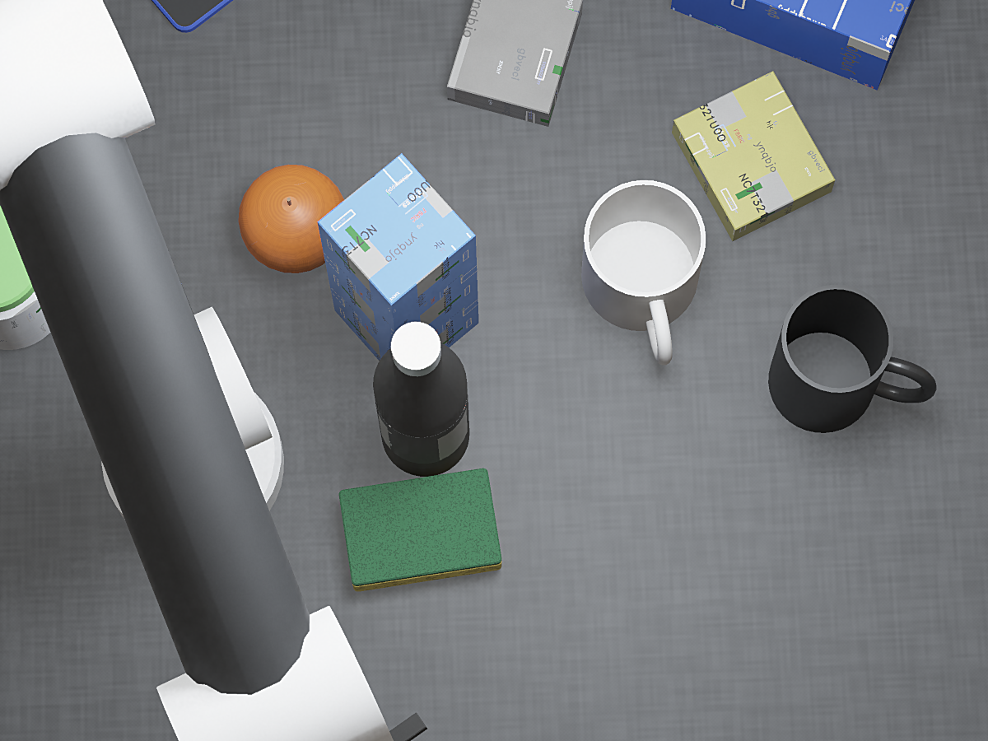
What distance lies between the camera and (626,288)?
2212 mm

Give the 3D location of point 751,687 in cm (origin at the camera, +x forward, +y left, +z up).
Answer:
(214.7, -17.1, -21.1)

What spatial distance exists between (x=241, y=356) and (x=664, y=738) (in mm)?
388

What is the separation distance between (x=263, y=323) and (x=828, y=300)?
389mm

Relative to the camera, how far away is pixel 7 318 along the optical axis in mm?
2130

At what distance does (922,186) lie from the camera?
2.234m

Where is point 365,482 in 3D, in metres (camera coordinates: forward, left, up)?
(2.183, 0.087, -0.076)

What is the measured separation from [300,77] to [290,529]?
12.69 inches

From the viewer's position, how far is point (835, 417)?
2.147 m

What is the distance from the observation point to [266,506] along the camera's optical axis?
1670mm

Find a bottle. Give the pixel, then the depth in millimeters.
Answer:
(421, 402), 2025 millimeters

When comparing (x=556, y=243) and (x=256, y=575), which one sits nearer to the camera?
(x=256, y=575)

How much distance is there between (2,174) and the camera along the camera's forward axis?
62.99 inches

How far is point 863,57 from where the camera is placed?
7.232 feet

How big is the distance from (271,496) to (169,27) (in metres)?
0.353

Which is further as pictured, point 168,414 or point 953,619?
point 953,619

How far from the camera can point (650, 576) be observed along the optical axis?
85.28 inches

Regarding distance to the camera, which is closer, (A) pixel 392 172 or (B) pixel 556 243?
(A) pixel 392 172
